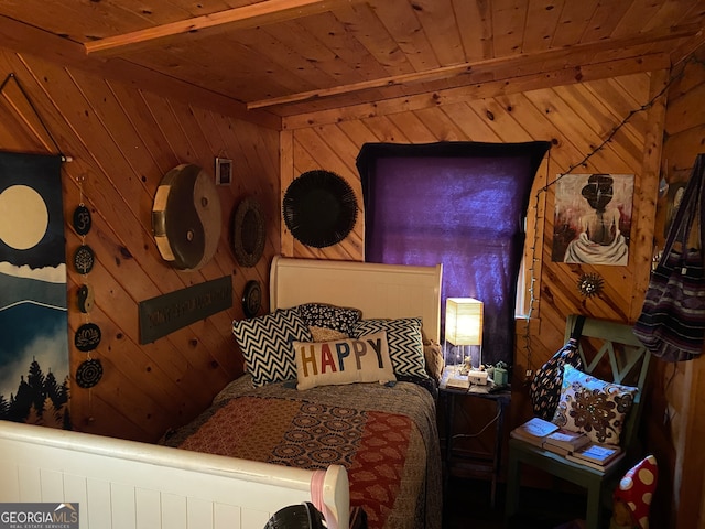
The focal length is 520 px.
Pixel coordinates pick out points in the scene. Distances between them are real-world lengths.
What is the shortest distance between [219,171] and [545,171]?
1842 millimetres

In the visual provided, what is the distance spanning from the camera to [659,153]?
2.81m

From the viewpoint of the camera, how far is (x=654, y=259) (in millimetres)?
2756

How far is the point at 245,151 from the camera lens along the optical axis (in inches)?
116

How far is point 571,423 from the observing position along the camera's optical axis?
2656 mm

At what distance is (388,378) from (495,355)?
794 mm

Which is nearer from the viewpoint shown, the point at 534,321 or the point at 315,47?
the point at 315,47

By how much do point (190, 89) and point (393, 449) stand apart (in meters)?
1.82

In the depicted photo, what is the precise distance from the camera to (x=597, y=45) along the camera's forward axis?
2.49m

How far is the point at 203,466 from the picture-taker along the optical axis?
111cm

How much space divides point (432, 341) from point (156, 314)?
1.62 m

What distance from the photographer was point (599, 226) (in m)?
2.95

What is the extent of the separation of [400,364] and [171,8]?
6.60 feet

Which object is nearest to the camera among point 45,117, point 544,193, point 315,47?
point 45,117

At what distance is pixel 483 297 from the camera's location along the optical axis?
10.3ft

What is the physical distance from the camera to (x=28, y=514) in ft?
4.13

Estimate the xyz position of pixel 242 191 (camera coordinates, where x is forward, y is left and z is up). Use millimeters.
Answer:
(2959, 627, 419)

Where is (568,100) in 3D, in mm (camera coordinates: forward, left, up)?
(2943, -1231, 930)

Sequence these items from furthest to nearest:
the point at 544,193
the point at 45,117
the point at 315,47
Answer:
1. the point at 544,193
2. the point at 315,47
3. the point at 45,117

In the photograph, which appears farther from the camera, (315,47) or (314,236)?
(314,236)

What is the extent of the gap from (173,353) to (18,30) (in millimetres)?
1395

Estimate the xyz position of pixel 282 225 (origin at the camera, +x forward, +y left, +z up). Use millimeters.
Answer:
(3488, 471, 264)
